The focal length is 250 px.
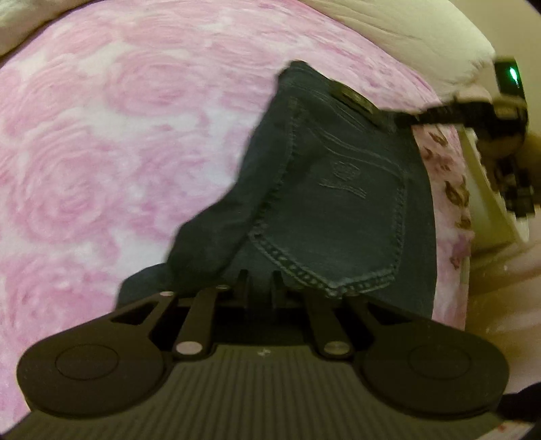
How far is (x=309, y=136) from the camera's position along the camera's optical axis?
23.2cm

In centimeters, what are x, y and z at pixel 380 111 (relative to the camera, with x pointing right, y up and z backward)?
(15.6, 14.5, -30.3)

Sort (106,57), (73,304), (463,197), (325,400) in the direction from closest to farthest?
(325,400)
(73,304)
(106,57)
(463,197)

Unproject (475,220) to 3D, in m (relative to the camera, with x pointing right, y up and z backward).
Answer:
(0.606, -0.009, -0.552)

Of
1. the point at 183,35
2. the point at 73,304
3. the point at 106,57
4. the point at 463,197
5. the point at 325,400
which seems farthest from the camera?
the point at 463,197

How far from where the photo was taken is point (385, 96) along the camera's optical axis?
0.376 m

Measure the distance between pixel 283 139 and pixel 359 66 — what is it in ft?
1.039

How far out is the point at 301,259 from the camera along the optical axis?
182 mm

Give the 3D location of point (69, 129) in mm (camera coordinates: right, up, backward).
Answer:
(-190, 85, -179)

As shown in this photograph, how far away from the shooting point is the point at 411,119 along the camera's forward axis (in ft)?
0.873

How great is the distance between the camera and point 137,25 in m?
0.257

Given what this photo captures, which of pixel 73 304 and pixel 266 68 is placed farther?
pixel 266 68

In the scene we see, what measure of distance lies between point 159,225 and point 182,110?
0.120 m

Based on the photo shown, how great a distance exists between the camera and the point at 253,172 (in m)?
0.205

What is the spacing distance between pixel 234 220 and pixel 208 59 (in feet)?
0.736

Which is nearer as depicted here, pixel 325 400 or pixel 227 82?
pixel 325 400

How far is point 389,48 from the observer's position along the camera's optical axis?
18.29 inches

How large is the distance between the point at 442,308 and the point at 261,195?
0.255 metres

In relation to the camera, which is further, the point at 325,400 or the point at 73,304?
the point at 73,304

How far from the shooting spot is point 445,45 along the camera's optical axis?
0.398m

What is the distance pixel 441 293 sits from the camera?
245 millimetres

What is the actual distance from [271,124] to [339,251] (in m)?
0.132

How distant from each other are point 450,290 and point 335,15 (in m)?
0.614
